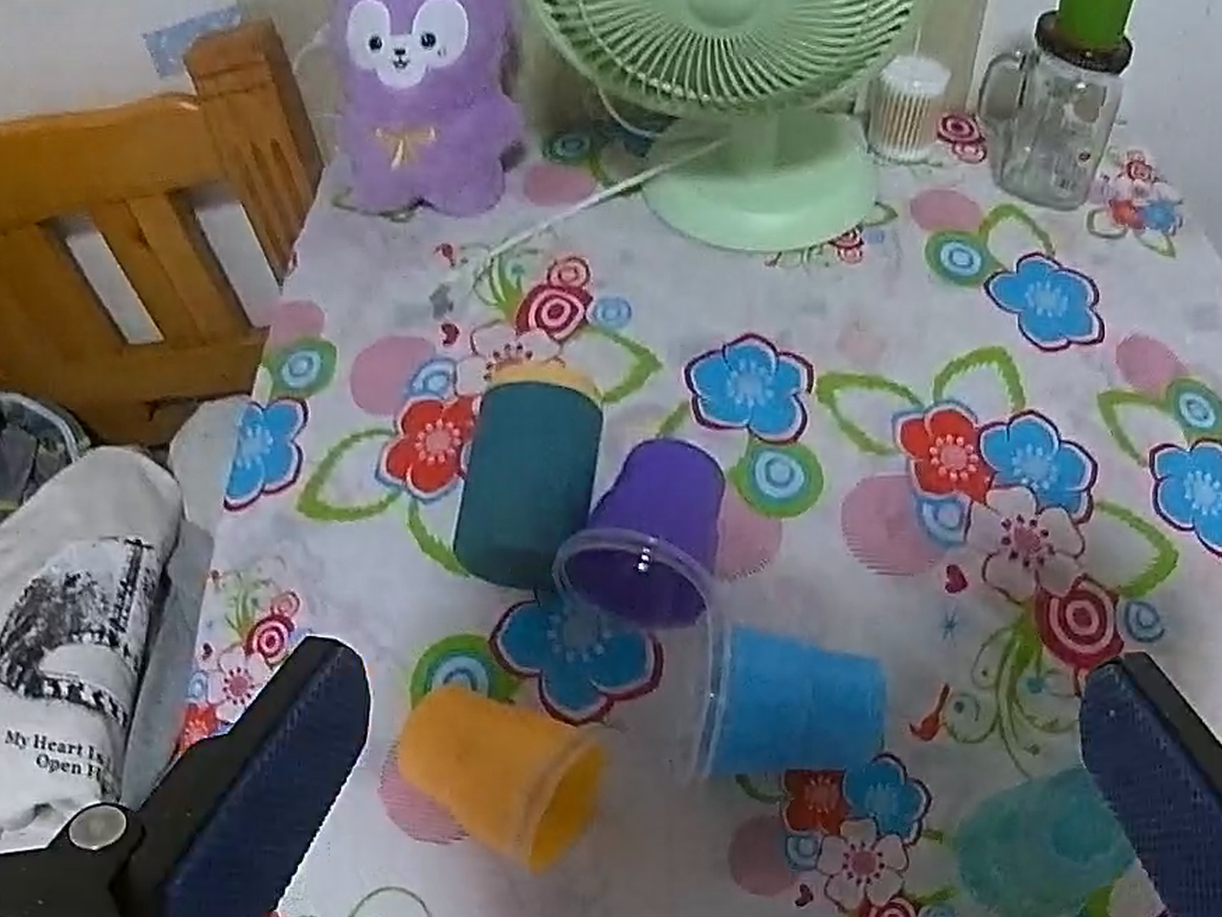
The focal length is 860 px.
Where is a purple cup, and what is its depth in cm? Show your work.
Position in the image: (643, 557)
Edge pixels: (626, 620), (660, 439)
Apparent size = √((660 - 626)² + (620 - 439)²) = 184 px
Physical size ≈ 9.3 cm
Depth = focal length × physical size / apparent size = 860 × 9.3 / 184 = 43.5 cm
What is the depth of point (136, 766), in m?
0.465
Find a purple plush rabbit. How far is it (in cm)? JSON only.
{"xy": [418, 32], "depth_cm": 53.1}
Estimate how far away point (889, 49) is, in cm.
45.7
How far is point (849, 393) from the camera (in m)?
0.519
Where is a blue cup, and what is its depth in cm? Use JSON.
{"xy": [783, 702], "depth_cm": 33.8}
